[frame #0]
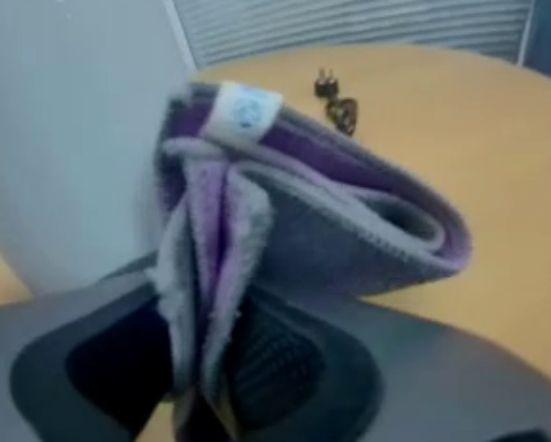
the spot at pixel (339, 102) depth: 32.7 cm
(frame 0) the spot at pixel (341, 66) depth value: 46.9 cm
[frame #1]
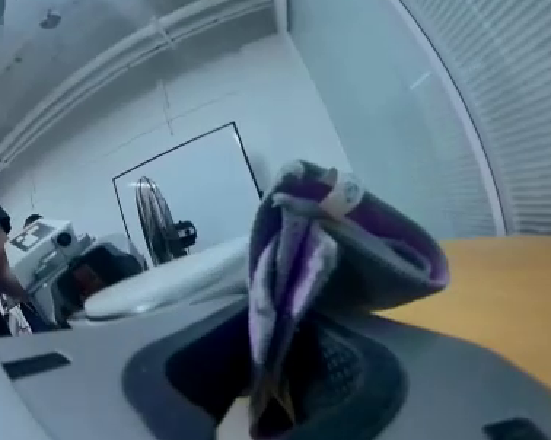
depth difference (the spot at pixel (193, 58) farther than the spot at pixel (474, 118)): 134.7 cm
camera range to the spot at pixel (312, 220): 9.3 cm
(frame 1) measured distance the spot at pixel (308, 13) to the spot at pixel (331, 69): 38.5 cm
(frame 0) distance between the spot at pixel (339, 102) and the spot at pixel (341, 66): 19.8 cm
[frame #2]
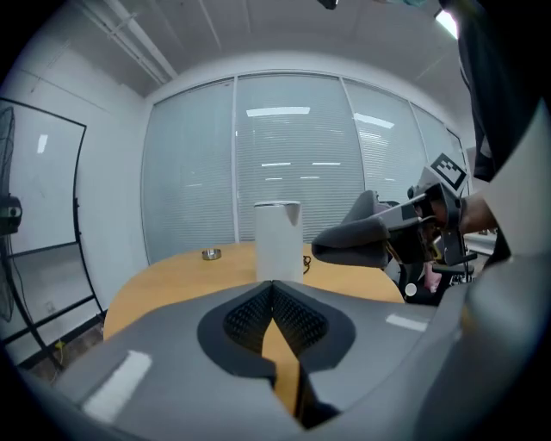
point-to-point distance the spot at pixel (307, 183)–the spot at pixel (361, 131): 77.2 cm
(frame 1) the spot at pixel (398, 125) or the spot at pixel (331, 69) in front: The spot at pixel (398, 125)
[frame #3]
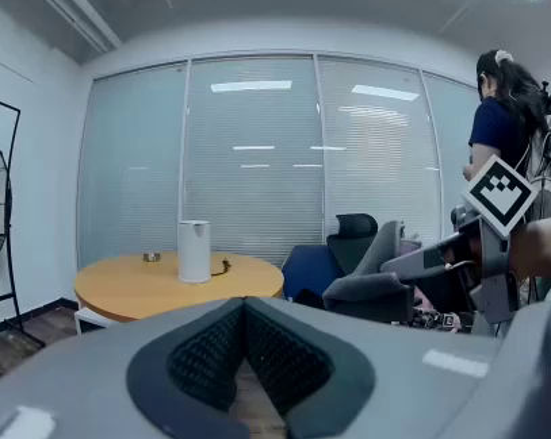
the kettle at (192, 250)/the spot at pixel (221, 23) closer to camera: The kettle at (192, 250)
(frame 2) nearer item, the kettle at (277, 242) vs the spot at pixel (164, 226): The kettle at (277, 242)
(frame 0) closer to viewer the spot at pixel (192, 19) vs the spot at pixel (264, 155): The spot at pixel (264, 155)
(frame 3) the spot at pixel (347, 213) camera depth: 154.1 cm
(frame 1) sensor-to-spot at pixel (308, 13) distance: 95.6 cm
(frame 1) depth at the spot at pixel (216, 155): 154.1 cm
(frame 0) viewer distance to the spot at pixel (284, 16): 56.9 cm
